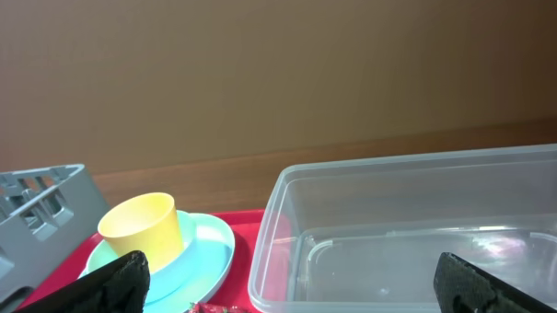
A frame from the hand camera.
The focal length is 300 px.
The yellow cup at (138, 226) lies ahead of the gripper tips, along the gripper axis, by 0.183 metres.
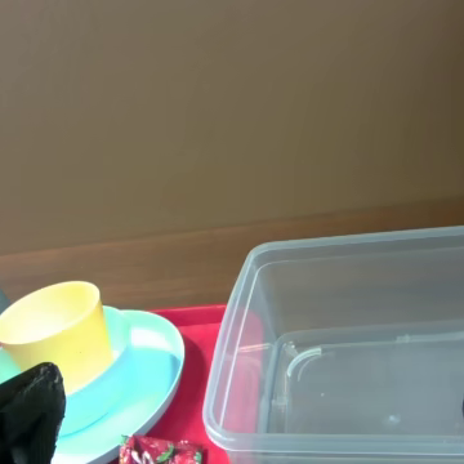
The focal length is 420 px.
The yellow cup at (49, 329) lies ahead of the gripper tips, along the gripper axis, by 0.181 metres.
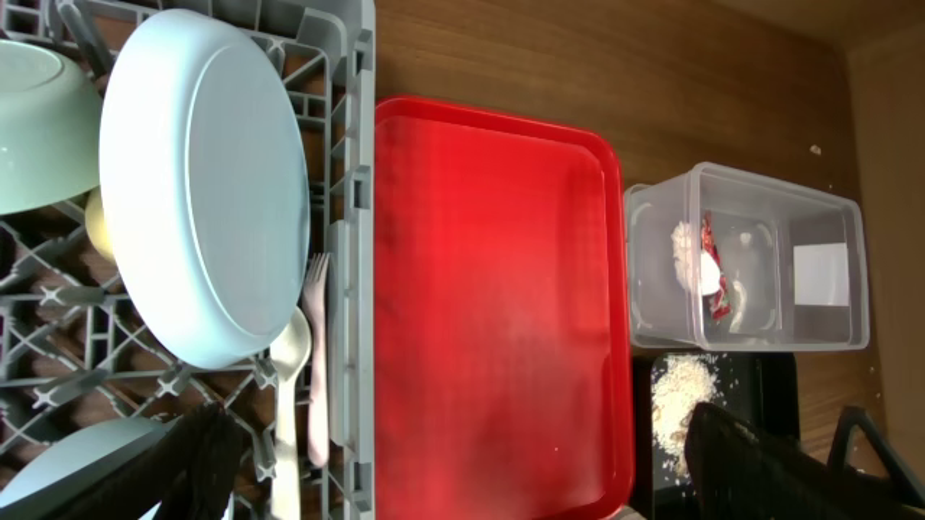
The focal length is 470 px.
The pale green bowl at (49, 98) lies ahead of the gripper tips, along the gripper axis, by 0.162 metres.
